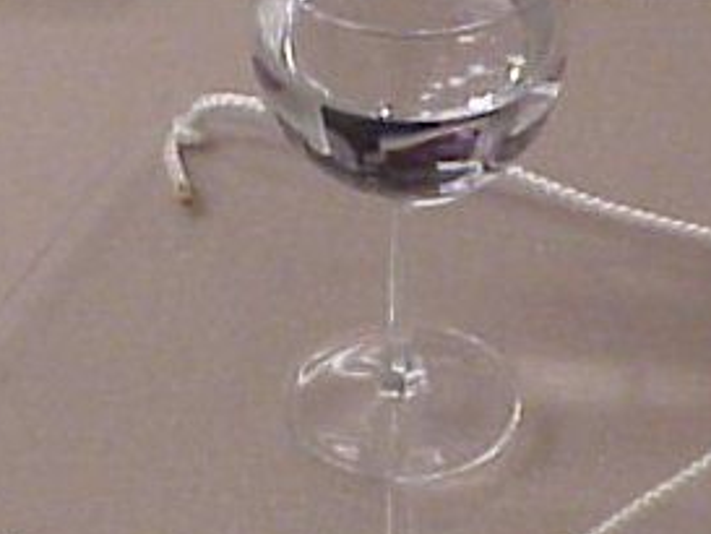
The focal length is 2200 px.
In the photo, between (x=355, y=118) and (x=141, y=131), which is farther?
(x=141, y=131)

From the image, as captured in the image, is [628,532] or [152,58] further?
[152,58]

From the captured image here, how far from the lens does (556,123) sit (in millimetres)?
858

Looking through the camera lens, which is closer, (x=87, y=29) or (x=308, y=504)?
(x=308, y=504)

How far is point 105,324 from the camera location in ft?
2.50

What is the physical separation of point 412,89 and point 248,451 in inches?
5.1

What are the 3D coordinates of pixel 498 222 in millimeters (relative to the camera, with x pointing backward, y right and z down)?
(-812, 53, -16)

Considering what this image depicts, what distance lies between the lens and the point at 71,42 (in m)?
0.90

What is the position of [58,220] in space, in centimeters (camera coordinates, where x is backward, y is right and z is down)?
(-81, -11, -2)

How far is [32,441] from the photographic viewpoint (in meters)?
0.72

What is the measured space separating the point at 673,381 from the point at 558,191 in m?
0.10

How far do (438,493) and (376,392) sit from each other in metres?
0.05

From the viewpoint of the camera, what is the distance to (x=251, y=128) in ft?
2.79

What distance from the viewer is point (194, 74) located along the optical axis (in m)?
0.88

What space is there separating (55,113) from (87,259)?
0.09m

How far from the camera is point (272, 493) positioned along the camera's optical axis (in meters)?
0.70

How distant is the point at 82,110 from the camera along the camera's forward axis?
860 millimetres

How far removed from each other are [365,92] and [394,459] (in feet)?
0.40

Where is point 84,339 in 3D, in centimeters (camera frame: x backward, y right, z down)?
(-76, -9, 3)

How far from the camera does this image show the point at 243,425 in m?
0.72

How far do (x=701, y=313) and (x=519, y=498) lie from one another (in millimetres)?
111
